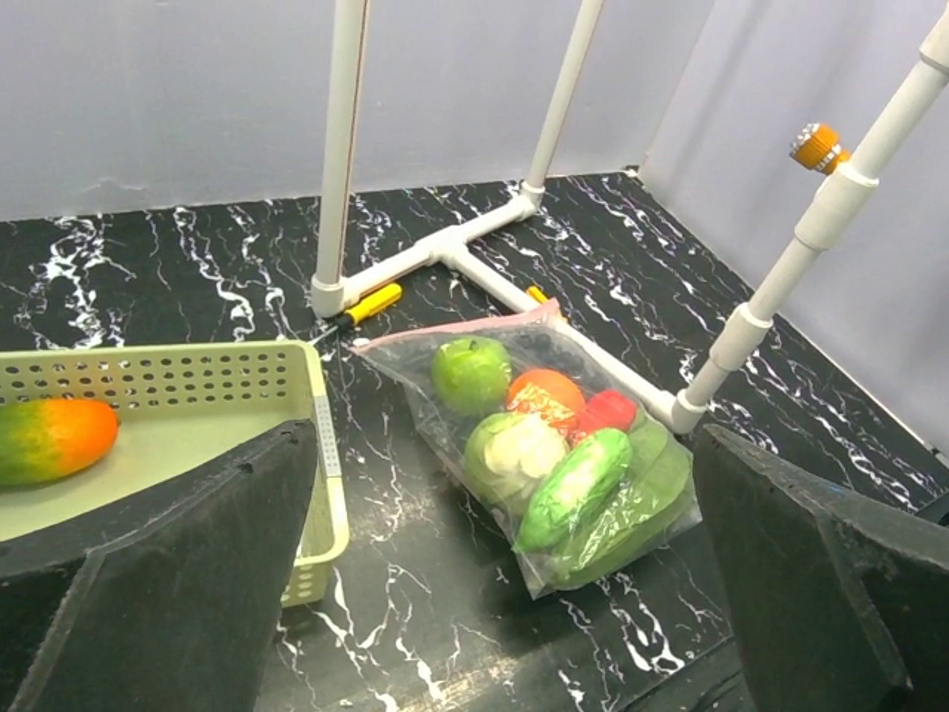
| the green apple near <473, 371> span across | 3.0 inches |
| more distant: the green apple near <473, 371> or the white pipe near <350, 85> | the green apple |
